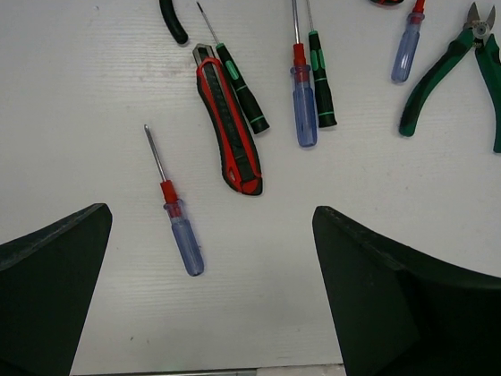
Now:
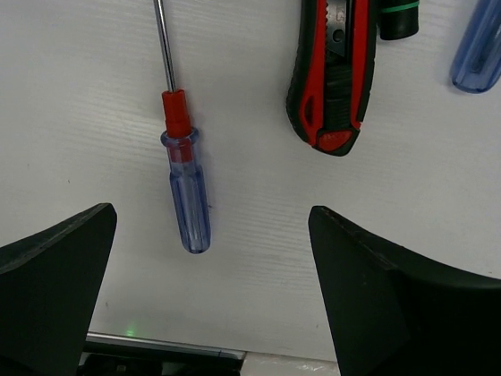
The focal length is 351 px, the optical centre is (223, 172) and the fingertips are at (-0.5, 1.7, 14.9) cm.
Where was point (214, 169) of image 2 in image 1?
[196, 223]
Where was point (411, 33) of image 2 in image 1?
[265, 127]
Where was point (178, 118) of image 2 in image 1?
[170, 193]
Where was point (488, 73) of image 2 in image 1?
[311, 136]
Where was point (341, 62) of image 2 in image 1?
[238, 147]
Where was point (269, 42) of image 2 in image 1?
[205, 149]
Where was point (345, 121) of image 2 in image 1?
[251, 174]
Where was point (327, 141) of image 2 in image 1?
[247, 187]
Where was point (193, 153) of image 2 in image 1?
[182, 211]
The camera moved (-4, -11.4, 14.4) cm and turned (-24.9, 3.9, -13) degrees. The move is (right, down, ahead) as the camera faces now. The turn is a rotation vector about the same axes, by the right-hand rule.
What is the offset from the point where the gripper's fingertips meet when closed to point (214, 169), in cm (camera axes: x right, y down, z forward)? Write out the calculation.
Same point in image 1: (196, 223)
Lens distortion: small
Corrected for the turn = (196, 223) rotated by (24.9, -3.9, 13) degrees = (177, 57)
Disparity in y = 57 − 169 = -112 px
Pixels from centre = 57 − 172 = -115 px
Depth = (focal length × move down − pixels from centre × move ahead) ÷ disparity = (351 × (-11.4) − (-115) × 14.4) ÷ (-112) = (-4001.4 − (-1656)) ÷ (-112) = -2345.4 ÷ (-112) = 20.9 cm
Right of the camera = (x − centre x) × depth ÷ focal length = (214 − 223) × 20.9 ÷ 351 = -0.5 cm
Down from the camera = (y − centre y) × depth ÷ focal length = (169 − 172) × 20.9 ÷ 351 = -0.2 cm
From the fingertips = (right, down, depth) − fingertips = (-0.5, -0.2, 20.9) − (-0.5, 1.7, 14.9) = (0.0, -1.9, 6.0) cm
Between the fingers? no
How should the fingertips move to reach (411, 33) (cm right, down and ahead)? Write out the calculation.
Same point in image 1: (265, 127)
Lens distortion: small
Corrected for the turn = (265, 127) rotated by (24.9, -3.9, 13) degrees = (275, -36)
Disparity in x = 275 − 411 = -136 px
Pixels from centre = 275 − 223 = 52 px
Depth = (focal length × move right − pixels from centre × move ahead) ÷ disparity = (351 × (-4) − 52 × 14.4) ÷ (-136) = (-1404 − 748.8) ÷ (-136) = -2152.8 ÷ (-136) = 15.8 cm
Right of the camera ≈ 8.6 cm
Down from the camera ≈ -6.4 cm
From the fingertips = (right, down, depth) − fingertips = (8.6, -6.4, 15.8) − (-0.5, 1.7, 14.9) = (9.1, -8.1, 0.9) cm
Between the fingers? no
